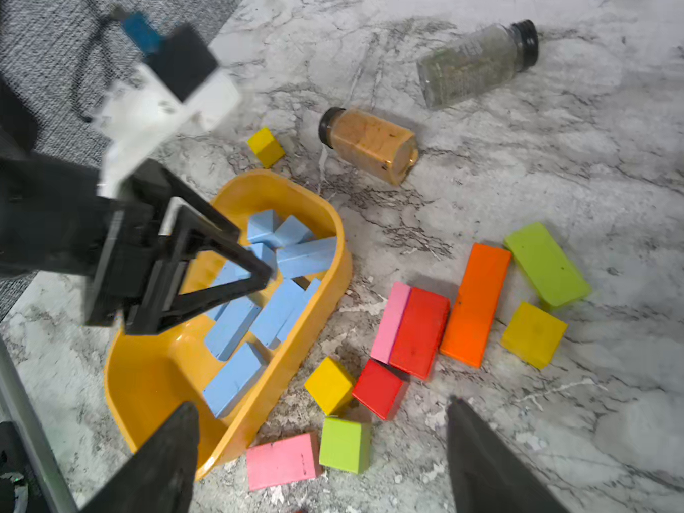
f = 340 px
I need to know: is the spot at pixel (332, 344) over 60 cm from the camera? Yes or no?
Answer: No
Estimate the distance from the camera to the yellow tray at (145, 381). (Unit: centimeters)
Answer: 34
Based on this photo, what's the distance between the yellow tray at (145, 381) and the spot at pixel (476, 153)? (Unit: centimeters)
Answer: 40
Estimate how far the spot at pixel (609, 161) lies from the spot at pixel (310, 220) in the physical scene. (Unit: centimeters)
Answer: 27
